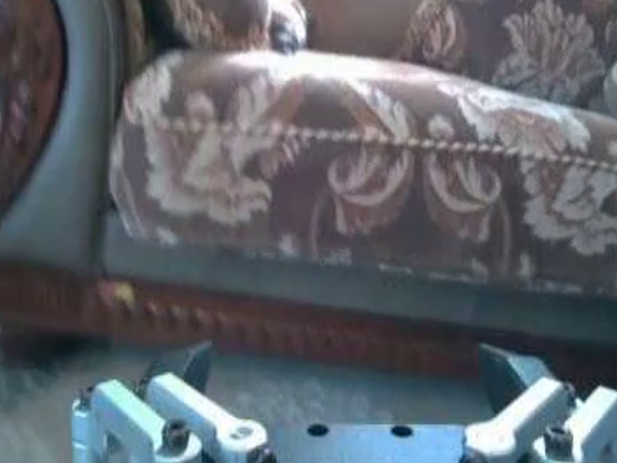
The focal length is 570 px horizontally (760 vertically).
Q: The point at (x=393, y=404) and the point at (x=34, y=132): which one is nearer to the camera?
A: point at (x=34, y=132)
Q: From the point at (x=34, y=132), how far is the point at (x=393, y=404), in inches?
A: 29.0
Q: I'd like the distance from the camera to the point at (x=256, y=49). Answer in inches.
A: 40.7
